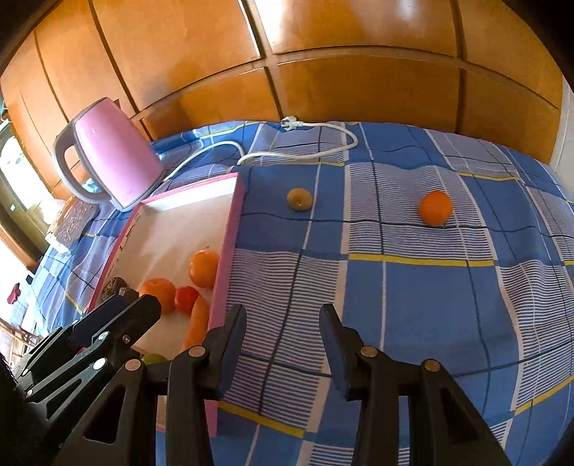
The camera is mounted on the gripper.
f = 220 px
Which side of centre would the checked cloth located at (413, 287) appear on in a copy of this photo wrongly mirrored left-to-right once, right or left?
left
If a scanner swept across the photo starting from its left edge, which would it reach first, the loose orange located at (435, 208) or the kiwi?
the kiwi
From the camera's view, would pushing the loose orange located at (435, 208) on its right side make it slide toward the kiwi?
yes
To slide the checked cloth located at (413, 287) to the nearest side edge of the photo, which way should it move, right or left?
right
